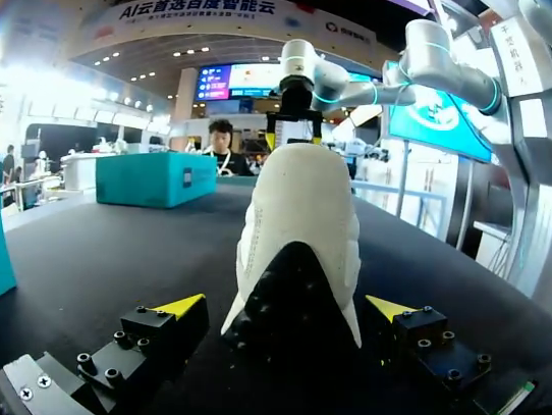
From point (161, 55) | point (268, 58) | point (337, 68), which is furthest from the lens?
point (268, 58)

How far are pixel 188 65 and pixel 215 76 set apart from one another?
108.0cm

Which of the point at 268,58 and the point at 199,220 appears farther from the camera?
the point at 268,58

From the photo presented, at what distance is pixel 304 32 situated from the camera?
18.348 feet

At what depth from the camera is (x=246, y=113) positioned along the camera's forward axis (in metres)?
6.852

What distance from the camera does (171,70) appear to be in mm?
5711

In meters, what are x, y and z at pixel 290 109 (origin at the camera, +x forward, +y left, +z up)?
(0.463, -0.032, 0.227)

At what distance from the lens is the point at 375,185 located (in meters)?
2.170

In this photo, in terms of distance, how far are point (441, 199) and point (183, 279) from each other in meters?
2.747

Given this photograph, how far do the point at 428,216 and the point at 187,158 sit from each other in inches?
126.62

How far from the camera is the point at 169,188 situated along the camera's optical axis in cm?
48.2

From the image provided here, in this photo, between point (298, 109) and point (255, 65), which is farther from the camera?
point (255, 65)

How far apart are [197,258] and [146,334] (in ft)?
0.654

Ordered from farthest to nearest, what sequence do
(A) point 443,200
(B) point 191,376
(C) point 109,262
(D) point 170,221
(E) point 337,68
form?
(A) point 443,200 → (E) point 337,68 → (D) point 170,221 → (C) point 109,262 → (B) point 191,376

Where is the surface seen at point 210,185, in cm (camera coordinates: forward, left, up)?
(76.8, 24.2, 8.4)

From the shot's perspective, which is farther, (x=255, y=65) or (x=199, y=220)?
(x=255, y=65)

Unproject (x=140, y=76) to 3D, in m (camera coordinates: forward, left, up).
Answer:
(5.253, 4.661, 4.477)

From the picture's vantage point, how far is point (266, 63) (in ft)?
21.299

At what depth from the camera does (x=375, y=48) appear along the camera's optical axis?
550.3cm

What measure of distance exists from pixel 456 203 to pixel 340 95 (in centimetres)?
173.9

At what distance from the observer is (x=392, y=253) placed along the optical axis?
0.304 m

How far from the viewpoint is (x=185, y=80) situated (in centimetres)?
598.7

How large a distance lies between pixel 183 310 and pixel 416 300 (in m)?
0.213
